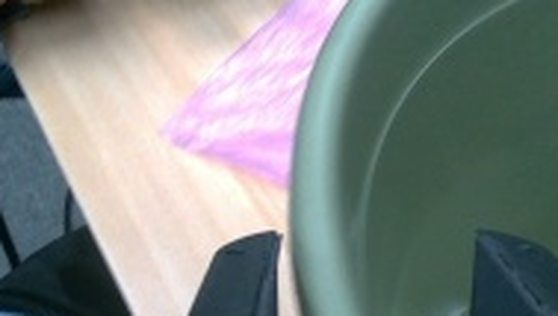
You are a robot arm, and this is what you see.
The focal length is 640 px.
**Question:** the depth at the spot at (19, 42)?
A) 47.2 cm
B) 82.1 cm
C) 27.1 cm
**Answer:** A

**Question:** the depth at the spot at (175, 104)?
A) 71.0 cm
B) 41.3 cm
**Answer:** B

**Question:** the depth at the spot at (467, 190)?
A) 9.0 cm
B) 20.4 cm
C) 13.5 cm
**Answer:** B

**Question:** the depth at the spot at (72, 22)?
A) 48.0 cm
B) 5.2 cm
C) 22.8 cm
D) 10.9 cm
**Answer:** A

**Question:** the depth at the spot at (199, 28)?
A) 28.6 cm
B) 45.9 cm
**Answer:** B

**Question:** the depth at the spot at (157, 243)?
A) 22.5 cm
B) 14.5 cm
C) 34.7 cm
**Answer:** C

